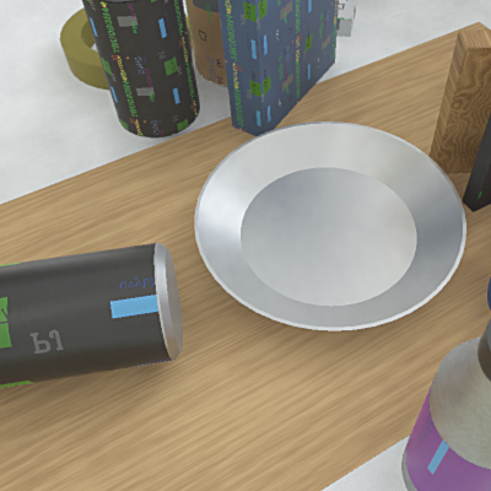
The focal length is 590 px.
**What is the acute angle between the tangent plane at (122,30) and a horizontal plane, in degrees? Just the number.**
90

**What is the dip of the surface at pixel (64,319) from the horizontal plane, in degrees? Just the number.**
36

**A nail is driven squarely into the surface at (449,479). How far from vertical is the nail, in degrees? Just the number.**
90

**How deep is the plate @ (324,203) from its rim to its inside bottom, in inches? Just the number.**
0.8

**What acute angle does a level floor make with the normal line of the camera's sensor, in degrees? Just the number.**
53

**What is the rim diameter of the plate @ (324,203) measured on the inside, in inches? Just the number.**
6.7

